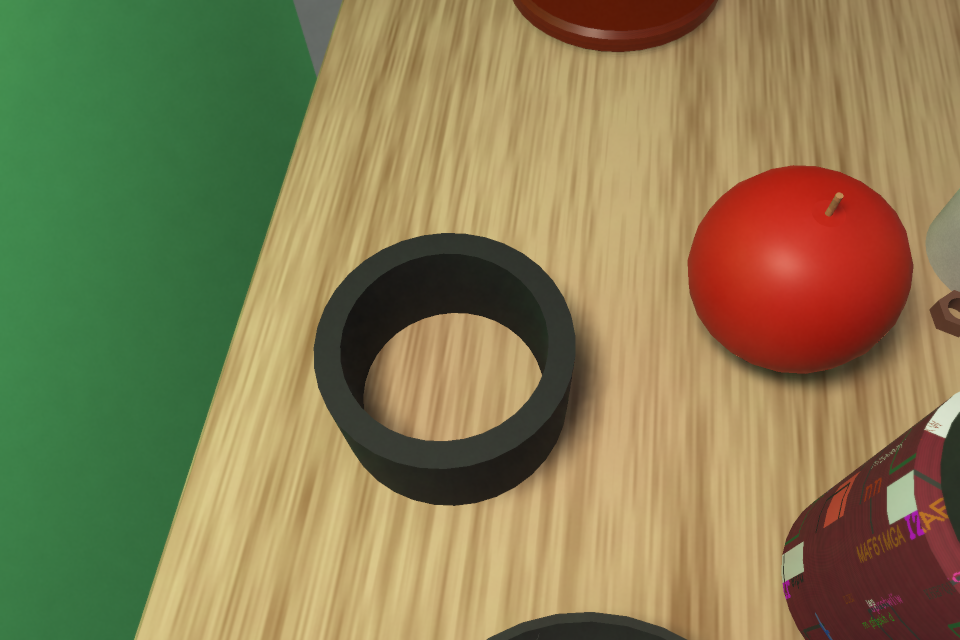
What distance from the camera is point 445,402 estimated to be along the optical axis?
0.318m

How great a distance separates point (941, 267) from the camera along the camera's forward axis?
33.2cm

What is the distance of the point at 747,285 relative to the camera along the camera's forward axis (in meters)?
0.270

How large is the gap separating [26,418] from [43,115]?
0.557 feet

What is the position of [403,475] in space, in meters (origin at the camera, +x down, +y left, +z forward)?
(0.055, 0.027, 0.269)

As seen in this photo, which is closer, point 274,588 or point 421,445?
point 421,445

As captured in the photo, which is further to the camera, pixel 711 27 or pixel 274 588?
pixel 711 27

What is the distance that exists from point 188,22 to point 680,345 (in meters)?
0.446

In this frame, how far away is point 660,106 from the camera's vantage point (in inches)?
15.34

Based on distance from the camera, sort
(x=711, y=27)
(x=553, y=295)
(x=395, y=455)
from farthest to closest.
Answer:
(x=711, y=27)
(x=553, y=295)
(x=395, y=455)

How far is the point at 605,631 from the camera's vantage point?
0.249m

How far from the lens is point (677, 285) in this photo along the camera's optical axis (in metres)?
0.340

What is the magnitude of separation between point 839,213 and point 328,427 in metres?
0.210

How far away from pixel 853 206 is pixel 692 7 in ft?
0.608

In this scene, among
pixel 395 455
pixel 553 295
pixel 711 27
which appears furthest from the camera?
pixel 711 27

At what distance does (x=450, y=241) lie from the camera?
0.298 metres

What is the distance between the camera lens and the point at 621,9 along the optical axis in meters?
0.404

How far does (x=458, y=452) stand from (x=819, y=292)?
0.135 meters

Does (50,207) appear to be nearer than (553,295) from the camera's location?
No

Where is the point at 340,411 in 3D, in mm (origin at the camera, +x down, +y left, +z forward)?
(32, 49, 266)

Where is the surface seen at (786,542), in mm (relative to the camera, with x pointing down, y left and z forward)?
(81, -112, 278)

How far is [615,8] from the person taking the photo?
40.5 centimetres
